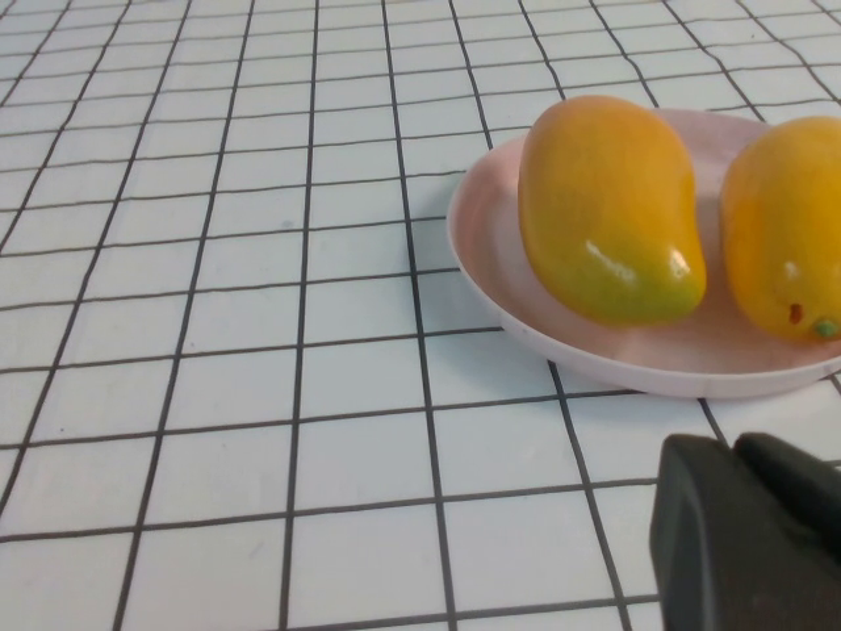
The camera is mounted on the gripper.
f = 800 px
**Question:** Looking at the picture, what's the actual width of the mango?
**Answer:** The span of the mango from edge to edge is 0.063 m.

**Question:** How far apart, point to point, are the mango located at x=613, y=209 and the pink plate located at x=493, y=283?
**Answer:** A straight line from the mango to the pink plate would be 0.068 m long.

